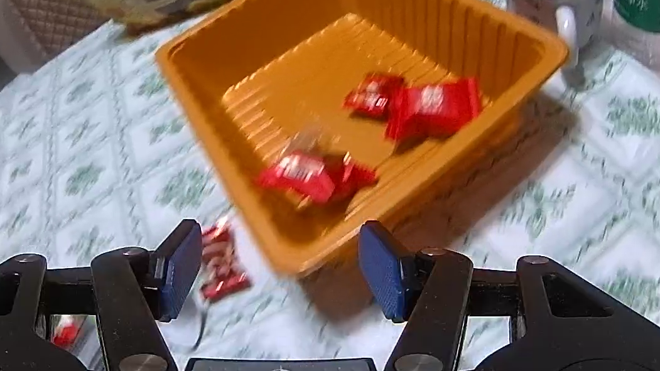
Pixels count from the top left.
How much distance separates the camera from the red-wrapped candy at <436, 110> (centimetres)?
Its depth is about 30.1 cm.
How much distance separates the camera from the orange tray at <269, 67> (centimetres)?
Its depth is about 44.4 cm.
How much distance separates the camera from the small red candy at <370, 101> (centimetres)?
Its depth is about 34.3 cm.
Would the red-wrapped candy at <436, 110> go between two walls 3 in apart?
Yes
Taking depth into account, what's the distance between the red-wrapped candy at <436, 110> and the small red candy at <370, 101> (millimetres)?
That's roughly 57 mm.
